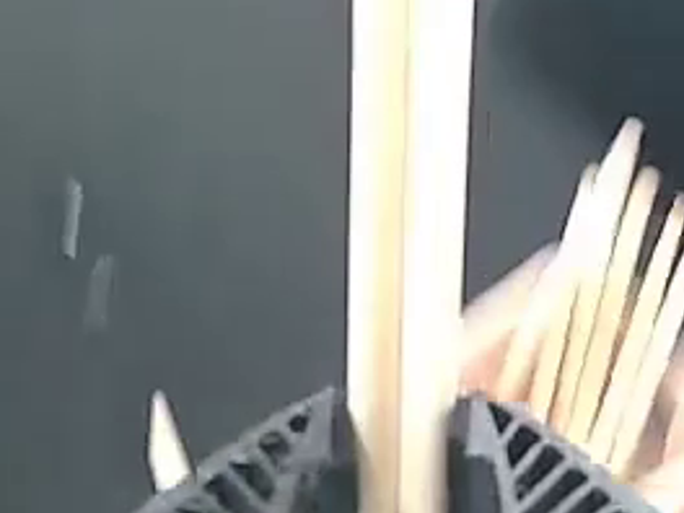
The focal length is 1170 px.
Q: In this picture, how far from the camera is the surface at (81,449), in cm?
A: 40.1 cm
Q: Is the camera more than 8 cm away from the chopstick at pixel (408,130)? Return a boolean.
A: True
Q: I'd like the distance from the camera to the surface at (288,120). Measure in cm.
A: 53.5 cm
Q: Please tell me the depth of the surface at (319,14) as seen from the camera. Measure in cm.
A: 59.4 cm
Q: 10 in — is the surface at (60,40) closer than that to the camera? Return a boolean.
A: False
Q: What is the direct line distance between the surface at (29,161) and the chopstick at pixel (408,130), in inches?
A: 15.7 in
